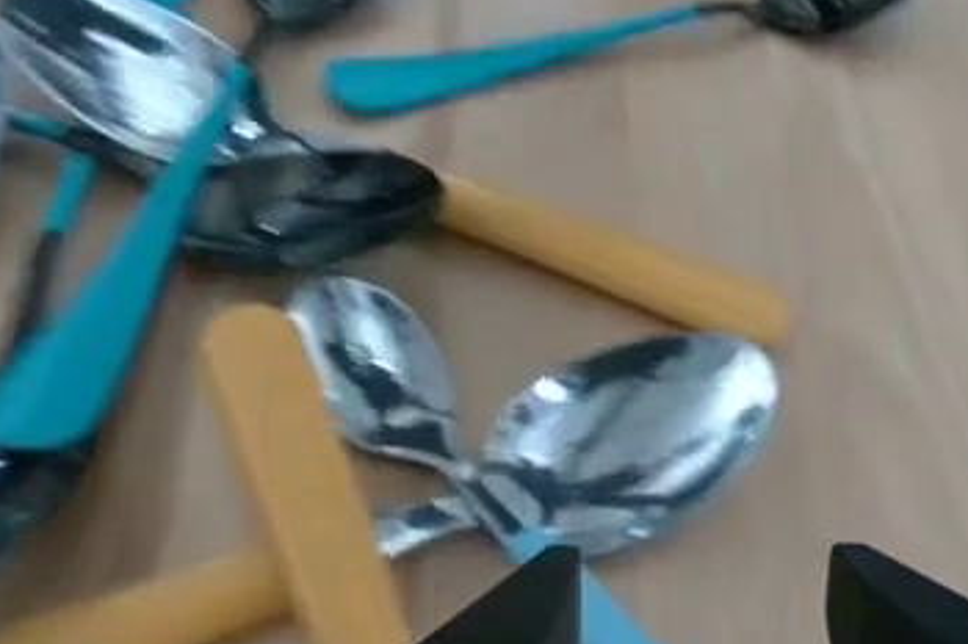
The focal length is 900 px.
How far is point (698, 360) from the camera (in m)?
0.181
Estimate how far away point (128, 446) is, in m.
0.172
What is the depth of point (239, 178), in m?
0.196
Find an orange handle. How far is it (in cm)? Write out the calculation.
Pixel: (338, 581)
Opposite edges: (260, 512), (353, 477)
Size in pixels = √((353 - 260)² + (512 - 477)²) = 99 px
Real size ≈ 1.7 cm
Distance = focal length · real size / size in pixels = 900 · 1.7 / 99 = 15.5 cm
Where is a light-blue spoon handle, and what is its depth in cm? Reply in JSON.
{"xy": [48, 393], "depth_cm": 16.4}
